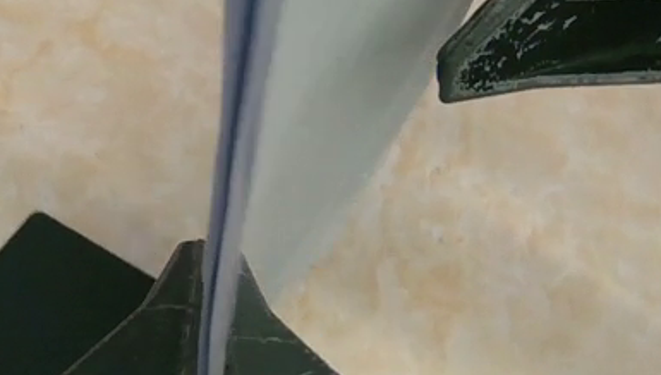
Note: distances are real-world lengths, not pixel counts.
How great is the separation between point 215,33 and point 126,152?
0.393 feet

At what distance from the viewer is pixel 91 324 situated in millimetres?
371

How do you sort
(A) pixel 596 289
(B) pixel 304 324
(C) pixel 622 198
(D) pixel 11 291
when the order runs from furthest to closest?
1. (C) pixel 622 198
2. (A) pixel 596 289
3. (B) pixel 304 324
4. (D) pixel 11 291

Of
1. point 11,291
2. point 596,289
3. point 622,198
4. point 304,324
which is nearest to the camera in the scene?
point 11,291

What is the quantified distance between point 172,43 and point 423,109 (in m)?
0.17

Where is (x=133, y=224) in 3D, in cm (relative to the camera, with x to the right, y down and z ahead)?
(-11.2, 2.1, 41.0)

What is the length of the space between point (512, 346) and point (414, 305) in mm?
57

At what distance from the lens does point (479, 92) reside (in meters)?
0.19

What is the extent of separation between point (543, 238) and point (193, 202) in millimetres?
216

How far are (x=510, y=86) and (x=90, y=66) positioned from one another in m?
0.34

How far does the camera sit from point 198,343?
0.09 metres

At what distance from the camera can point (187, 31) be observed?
50.2cm

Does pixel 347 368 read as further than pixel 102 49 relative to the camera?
No

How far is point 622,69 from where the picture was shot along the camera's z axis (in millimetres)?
199

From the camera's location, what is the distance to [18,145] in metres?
0.42

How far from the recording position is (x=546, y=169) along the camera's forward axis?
51.3 cm

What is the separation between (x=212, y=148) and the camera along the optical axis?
45.2 cm

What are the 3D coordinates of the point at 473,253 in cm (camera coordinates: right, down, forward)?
(8.2, 3.9, 46.0)

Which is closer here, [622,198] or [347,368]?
[347,368]

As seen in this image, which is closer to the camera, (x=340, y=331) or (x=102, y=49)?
(x=340, y=331)

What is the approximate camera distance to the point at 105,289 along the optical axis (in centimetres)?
38.3

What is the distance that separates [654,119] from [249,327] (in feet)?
1.73

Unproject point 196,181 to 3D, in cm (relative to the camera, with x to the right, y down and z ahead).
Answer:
(-8.1, -0.4, 43.7)
